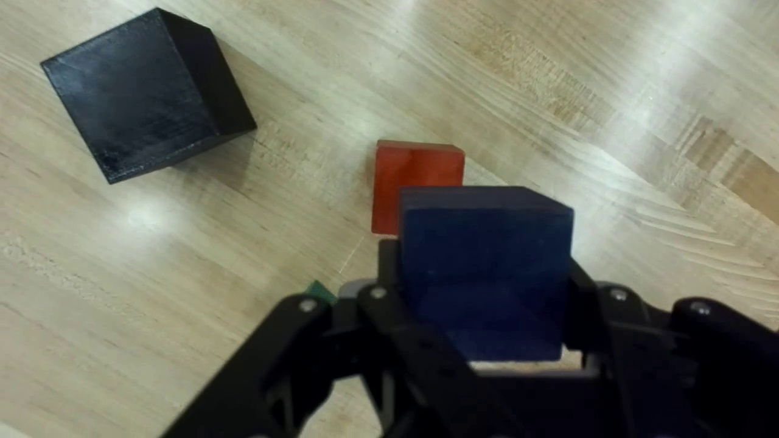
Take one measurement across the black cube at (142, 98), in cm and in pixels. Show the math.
Real size: about 9.4 cm
Opposite edges: (77, 129), (225, 59)
Size in pixels = sqrt((225 - 77)^2 + (129 - 59)^2) = 164 px
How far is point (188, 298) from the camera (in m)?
0.331
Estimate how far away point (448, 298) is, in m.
0.145
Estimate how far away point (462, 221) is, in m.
0.143
